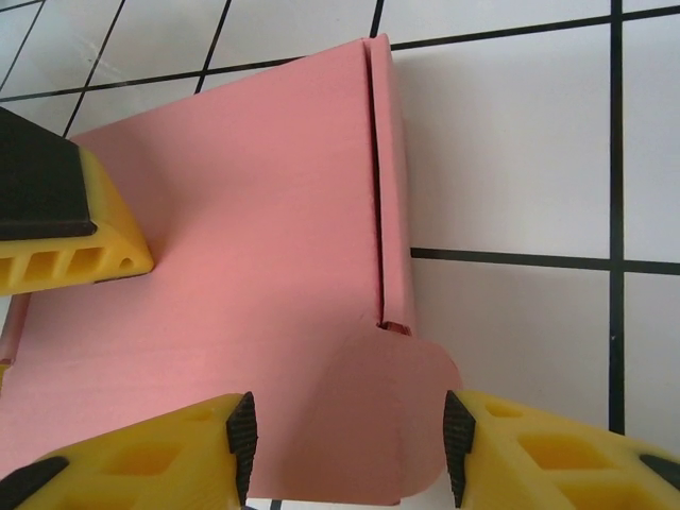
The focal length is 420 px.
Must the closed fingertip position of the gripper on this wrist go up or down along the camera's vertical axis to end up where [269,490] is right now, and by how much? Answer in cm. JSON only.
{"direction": "down", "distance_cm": 2.4}

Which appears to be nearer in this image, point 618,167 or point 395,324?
point 395,324

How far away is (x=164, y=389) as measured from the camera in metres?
0.128

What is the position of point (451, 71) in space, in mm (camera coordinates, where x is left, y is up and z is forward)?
(-47, 80, 178)

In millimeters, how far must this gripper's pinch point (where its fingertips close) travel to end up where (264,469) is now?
33

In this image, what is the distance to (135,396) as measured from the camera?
13.1 centimetres

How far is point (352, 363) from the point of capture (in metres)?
0.107

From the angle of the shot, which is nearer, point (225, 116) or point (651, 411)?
point (651, 411)

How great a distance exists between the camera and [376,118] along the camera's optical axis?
0.129m

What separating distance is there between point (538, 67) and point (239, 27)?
16.6 centimetres

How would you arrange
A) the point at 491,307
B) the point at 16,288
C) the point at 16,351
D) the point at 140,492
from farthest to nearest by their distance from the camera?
1. the point at 16,351
2. the point at 491,307
3. the point at 16,288
4. the point at 140,492

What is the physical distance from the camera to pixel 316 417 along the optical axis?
10.6cm

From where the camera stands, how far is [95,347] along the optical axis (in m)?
0.146

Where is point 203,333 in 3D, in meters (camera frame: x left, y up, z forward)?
(0.042, -0.023, 0.128)

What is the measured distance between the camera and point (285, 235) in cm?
12.7

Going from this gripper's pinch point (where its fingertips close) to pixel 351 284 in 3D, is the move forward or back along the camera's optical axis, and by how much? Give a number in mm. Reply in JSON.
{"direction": "forward", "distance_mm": 21}

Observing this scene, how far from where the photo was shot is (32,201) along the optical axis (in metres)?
0.101

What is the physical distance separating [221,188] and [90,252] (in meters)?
0.045

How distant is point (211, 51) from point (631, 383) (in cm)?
25.3

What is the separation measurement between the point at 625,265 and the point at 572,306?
0.021 m

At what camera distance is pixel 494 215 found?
151mm

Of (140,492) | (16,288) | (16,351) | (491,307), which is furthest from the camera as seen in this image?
(16,351)

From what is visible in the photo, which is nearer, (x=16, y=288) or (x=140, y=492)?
(x=140, y=492)

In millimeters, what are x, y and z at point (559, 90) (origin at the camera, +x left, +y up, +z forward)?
(-83, 64, 158)

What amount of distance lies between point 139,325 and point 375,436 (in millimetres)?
88

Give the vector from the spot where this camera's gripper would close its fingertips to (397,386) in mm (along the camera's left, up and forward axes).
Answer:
(-12, 3, 9)

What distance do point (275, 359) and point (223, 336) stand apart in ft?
0.065
